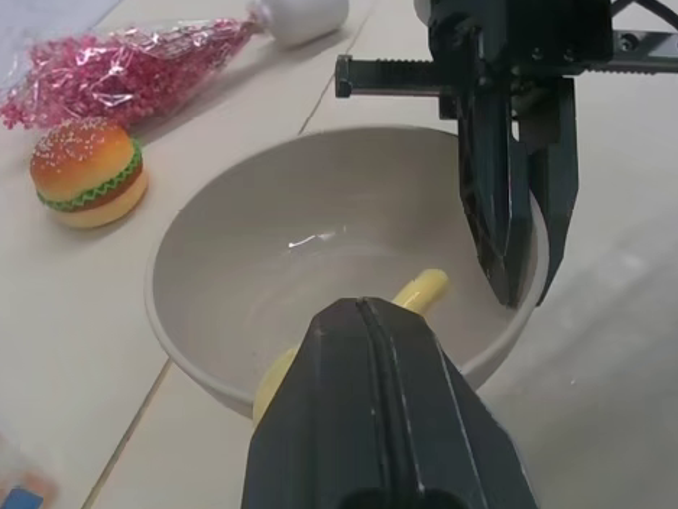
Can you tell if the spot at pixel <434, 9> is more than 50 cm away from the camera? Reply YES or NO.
NO
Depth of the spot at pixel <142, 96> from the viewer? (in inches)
roughly 20.5 in
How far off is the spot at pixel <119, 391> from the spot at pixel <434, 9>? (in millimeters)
roughly 274 mm
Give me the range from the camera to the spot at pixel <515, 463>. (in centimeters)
roughly 6.0 cm
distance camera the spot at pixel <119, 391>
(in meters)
roughly 0.341 m
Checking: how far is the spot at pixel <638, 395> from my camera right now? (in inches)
roughly 11.8 in
